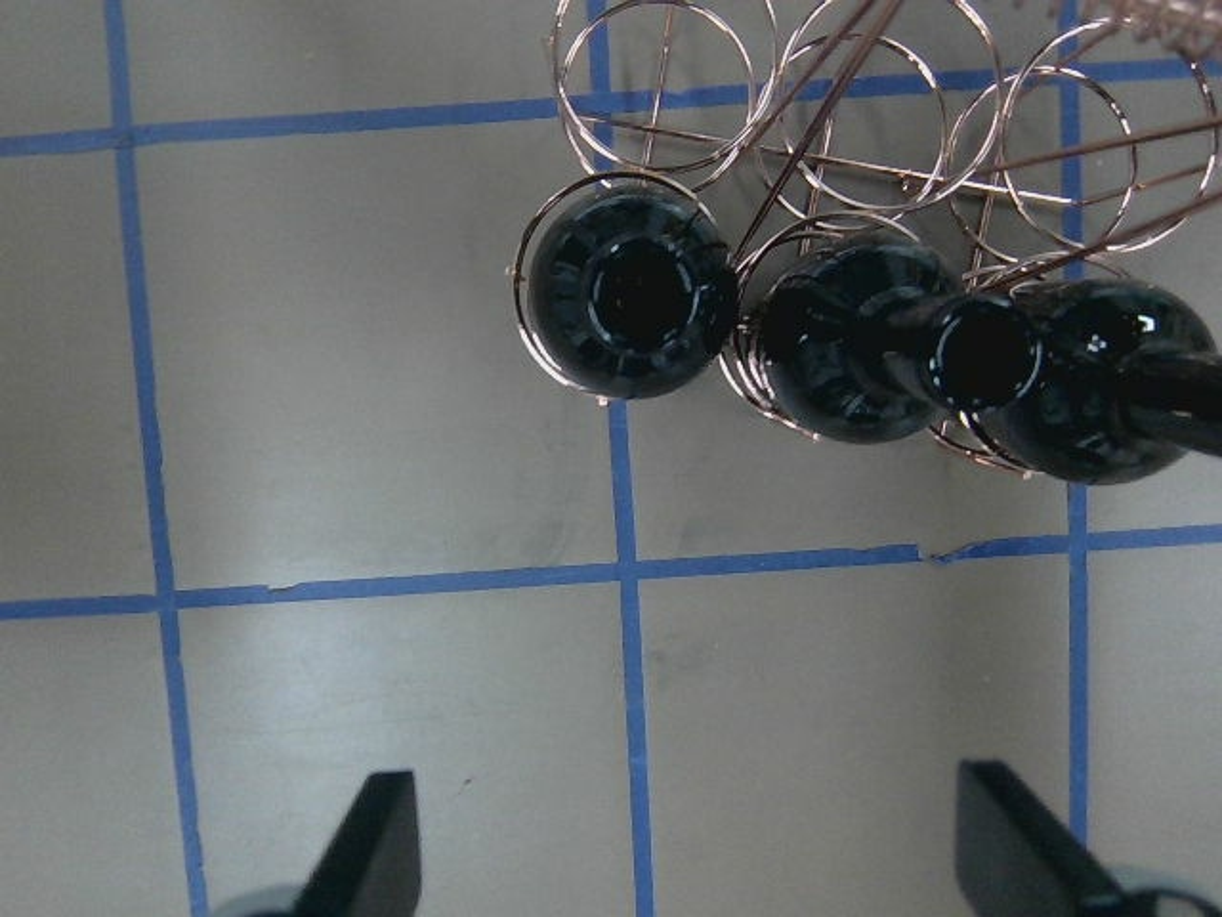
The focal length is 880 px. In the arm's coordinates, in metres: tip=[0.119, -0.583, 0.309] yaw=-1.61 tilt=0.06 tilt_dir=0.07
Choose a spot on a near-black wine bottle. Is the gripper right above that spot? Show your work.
Near-black wine bottle: pixel (1127, 392)
Going straight down, the gripper lands at: (644, 548)
Offset right in the image: about 0.142 m
Offset up in the image: about 0.073 m
Image right, in the arm's axes = (cos(yaw), sin(yaw)) = (cos(-1.61), sin(-1.61)) = (-0.039, -0.999)
Image up, in the arm's axes = (-sin(yaw), cos(yaw)) = (0.999, -0.039)
Move = offset right * image right + offset up * image up = 0.142 * (-0.039, -0.999) + 0.073 * (0.999, -0.039) = (0.067, -0.145) m
Target = tip + move = (0.119, -0.583) + (0.067, -0.145) = (0.186, -0.728) m
Distance to move = sqrt(0.067^2 + (-0.145)^2) = 0.160 m
Lined up (within 0.02 m)? 0.160 >= 0.02, so no
